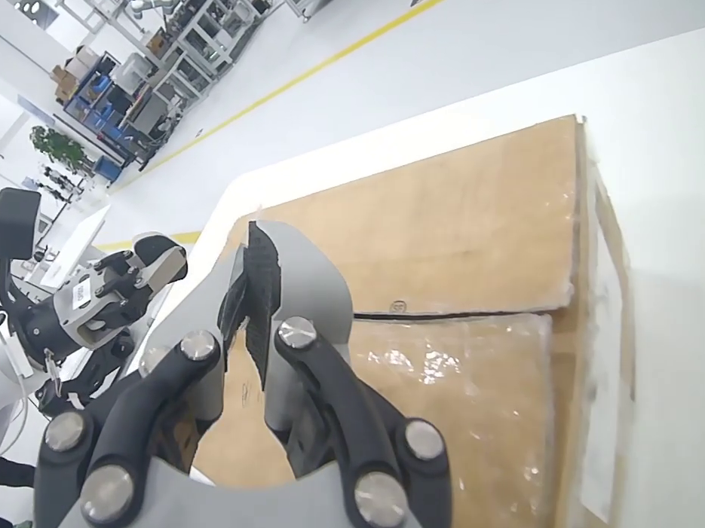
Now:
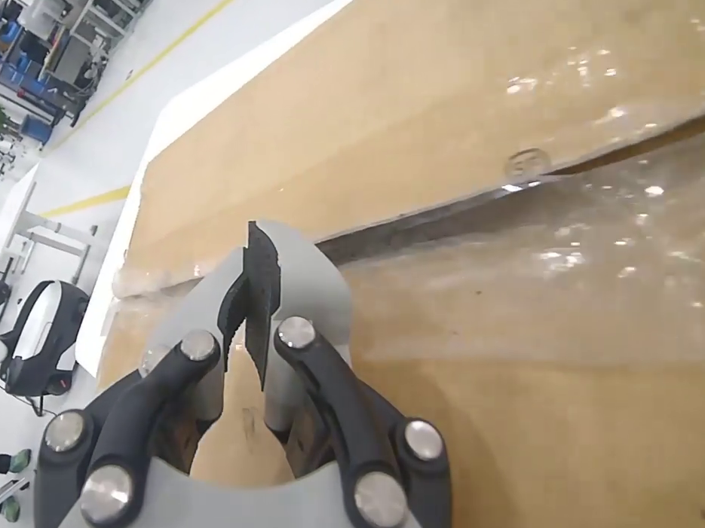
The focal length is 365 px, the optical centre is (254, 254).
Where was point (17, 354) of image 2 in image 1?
[56, 376]
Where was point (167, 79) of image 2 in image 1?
[232, 141]
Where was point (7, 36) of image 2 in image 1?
[97, 87]
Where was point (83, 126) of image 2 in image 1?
[150, 172]
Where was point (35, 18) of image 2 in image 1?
[125, 75]
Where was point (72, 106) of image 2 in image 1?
[142, 153]
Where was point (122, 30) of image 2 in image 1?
[198, 93]
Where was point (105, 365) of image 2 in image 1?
hidden
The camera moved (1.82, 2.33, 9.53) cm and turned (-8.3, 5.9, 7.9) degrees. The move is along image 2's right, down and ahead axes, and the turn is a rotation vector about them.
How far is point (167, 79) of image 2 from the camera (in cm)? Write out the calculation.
In image 1: (232, 141)
Lens distortion: small
With the camera's turn undone = (232, 141) rotated by (8.3, -5.9, -7.9) degrees = (171, 85)
Parallax in y = 85 - 79 = 6 px, too small to triangulate
Depth ≈ 286.7 cm
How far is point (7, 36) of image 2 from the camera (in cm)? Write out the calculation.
In image 1: (97, 87)
Lens distortion: too large to triangulate
Depth ≈ 441.6 cm
